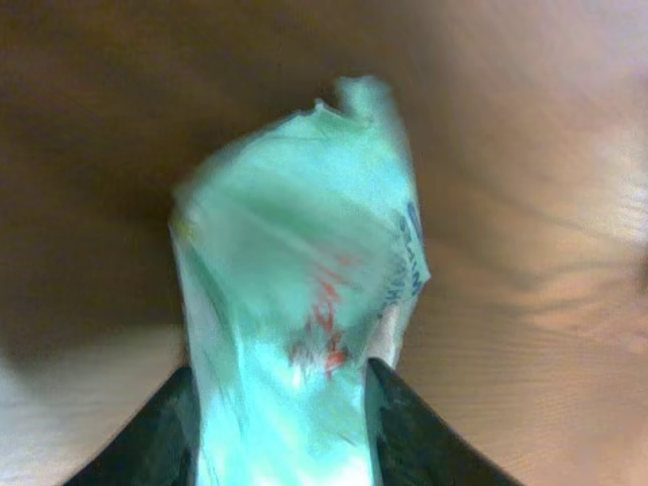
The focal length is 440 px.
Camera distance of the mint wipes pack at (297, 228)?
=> approx. 4.6 in
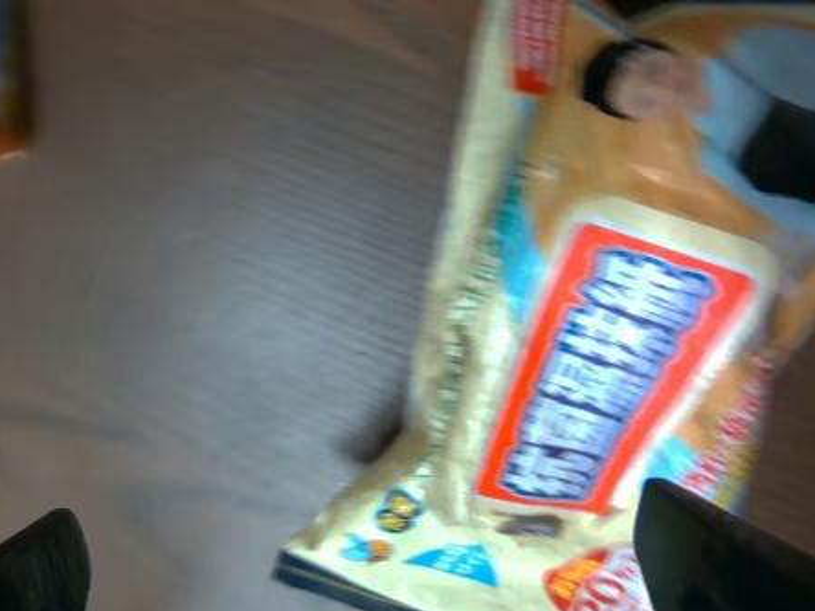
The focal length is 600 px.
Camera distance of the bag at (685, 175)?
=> approx. 5.4 in
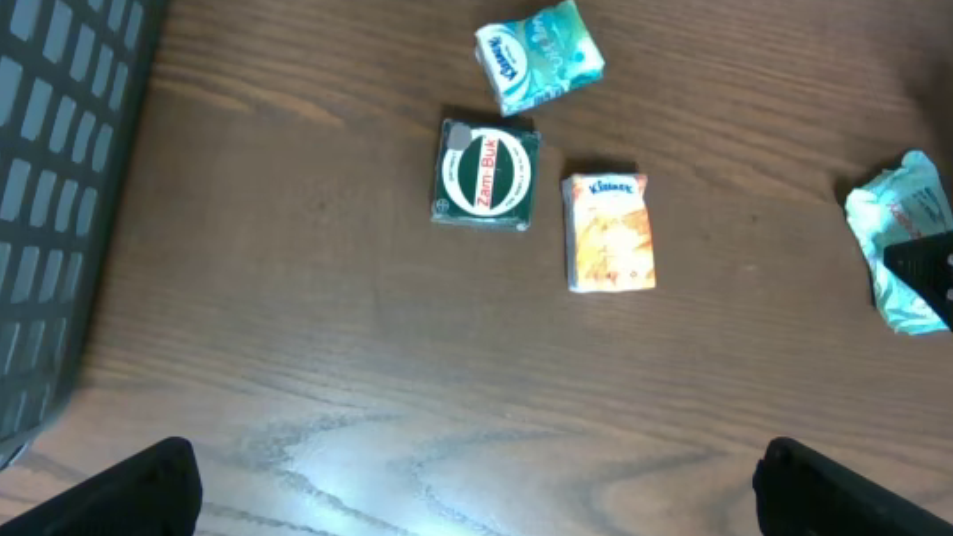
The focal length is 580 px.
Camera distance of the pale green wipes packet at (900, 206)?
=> approx. 15.4 in
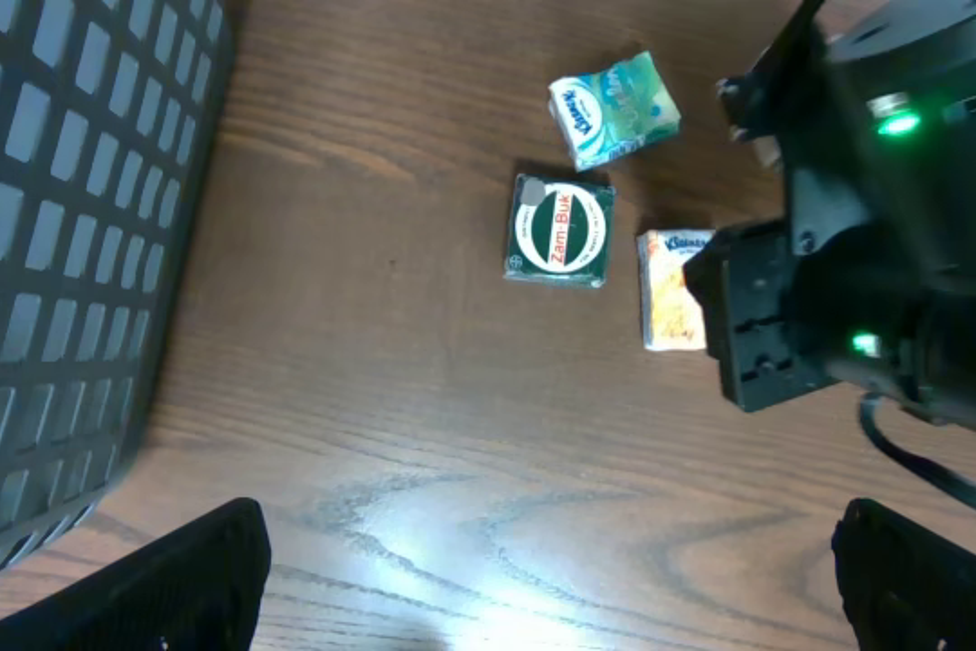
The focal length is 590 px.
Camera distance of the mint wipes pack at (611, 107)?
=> approx. 14.1 in
